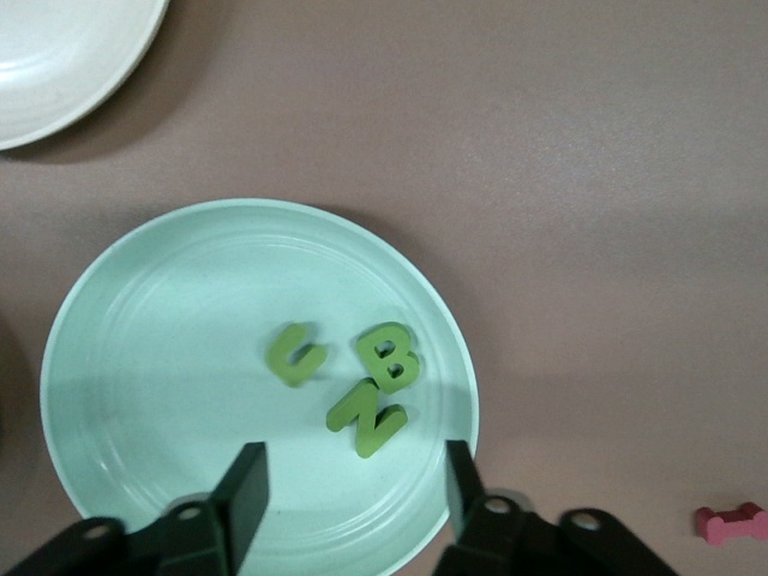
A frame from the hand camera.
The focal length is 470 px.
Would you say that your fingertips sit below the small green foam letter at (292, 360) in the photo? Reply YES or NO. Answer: YES
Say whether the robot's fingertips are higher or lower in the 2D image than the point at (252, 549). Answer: higher
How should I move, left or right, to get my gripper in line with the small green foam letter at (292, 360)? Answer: left
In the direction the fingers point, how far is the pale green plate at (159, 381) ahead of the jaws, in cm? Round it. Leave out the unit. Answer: 7
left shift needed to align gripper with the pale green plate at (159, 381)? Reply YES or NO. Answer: YES
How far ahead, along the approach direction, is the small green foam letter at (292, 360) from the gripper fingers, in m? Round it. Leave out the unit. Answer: 0.07
